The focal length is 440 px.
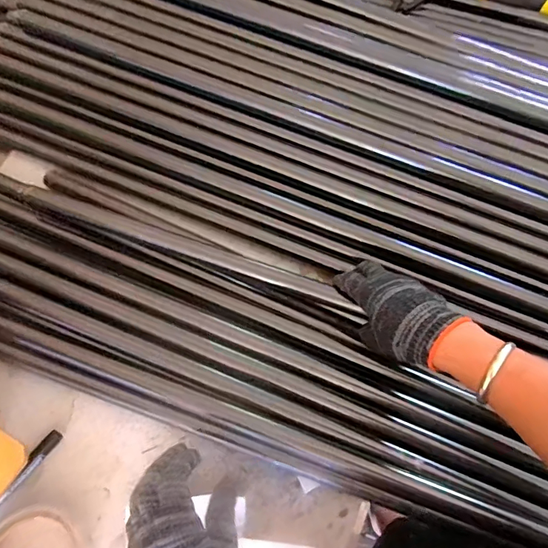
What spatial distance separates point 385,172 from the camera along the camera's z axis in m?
0.564

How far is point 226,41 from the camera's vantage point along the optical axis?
633 millimetres

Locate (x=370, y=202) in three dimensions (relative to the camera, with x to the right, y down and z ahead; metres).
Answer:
(0.122, -0.088, 0.554)

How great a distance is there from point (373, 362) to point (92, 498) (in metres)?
0.322

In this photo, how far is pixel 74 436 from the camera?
0.472 metres

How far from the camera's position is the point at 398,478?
0.413m

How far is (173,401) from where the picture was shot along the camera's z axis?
1.499ft

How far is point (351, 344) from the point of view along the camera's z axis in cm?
48.4

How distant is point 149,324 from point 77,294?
3.47 inches

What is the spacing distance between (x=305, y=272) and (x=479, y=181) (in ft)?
0.793

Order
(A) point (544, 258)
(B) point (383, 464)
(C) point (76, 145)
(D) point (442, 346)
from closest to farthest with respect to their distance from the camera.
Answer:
(D) point (442, 346)
(B) point (383, 464)
(A) point (544, 258)
(C) point (76, 145)

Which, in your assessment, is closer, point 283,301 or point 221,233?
point 283,301

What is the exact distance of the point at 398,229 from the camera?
0.549 metres

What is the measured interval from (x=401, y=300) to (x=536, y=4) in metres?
0.580

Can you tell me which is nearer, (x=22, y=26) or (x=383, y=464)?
(x=383, y=464)

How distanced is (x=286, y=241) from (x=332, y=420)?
227mm

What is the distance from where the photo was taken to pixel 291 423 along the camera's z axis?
443 millimetres

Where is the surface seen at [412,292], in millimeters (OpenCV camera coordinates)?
(135, 19, 424)

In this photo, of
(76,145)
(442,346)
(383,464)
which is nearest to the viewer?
(442,346)

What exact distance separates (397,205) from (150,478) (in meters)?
0.405

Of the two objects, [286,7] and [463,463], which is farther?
[286,7]

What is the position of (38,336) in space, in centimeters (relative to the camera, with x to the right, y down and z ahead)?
(-25.2, 6.9, 49.1)

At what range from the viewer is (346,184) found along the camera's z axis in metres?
0.565
